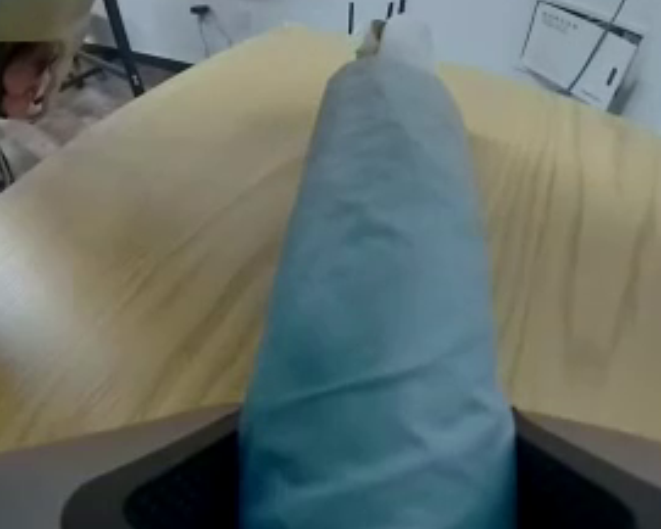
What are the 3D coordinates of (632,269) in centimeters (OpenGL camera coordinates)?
(15.3, -0.6, -15.0)

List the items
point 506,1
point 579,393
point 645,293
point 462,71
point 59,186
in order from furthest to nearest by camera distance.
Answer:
point 506,1 → point 462,71 → point 59,186 → point 645,293 → point 579,393

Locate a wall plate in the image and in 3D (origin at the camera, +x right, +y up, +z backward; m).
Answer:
(581, 52), at (0.607, 0.521, -0.683)

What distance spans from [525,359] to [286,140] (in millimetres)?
182

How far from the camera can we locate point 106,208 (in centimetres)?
19.1

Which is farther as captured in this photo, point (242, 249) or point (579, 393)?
point (242, 249)

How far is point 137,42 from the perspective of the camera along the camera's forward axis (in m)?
1.836

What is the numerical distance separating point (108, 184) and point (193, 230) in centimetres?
7.8

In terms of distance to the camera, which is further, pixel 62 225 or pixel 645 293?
pixel 62 225

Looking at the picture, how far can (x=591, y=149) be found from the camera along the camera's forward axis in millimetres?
213

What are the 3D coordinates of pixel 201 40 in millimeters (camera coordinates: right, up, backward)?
(-655, 1058, -1570)

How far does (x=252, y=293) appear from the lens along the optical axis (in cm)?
15.5

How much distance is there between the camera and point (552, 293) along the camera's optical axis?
5.77 inches

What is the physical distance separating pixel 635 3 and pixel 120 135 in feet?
3.421

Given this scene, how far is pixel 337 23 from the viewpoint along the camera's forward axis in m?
1.145

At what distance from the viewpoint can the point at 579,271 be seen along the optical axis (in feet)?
0.499

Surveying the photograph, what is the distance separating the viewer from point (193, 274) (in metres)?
0.162
